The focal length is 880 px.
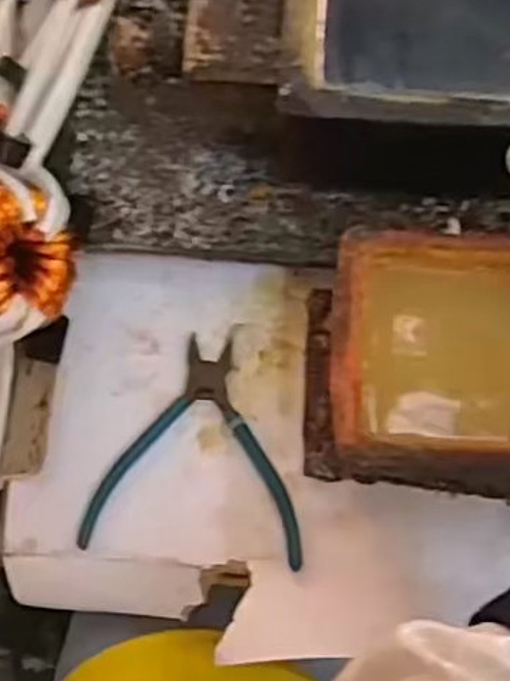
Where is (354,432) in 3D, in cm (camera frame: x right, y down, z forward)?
(5.2, 4.8, 45.6)

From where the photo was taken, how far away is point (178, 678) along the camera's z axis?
0.516 meters

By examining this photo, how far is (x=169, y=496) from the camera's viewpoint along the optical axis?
513 mm

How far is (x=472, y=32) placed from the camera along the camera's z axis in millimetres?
536

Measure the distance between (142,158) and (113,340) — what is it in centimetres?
13.0

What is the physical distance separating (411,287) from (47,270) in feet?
0.672

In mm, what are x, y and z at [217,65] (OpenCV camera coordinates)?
(-22, -157, 538)

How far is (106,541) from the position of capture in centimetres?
49.7

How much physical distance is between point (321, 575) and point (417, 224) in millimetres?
235

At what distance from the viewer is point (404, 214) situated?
0.583 metres

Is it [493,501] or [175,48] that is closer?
[493,501]

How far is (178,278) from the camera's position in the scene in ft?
1.865

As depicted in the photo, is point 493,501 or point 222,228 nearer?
point 493,501

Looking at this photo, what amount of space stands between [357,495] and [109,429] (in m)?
0.153

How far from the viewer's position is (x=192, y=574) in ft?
1.637

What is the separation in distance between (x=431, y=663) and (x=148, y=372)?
0.303 meters

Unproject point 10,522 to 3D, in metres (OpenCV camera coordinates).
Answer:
(-0.142, 0.106, 0.504)

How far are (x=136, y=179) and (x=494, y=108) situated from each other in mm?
228

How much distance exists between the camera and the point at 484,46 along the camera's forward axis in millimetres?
533

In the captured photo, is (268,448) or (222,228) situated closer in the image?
(268,448)

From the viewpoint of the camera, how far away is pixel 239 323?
55.7 cm
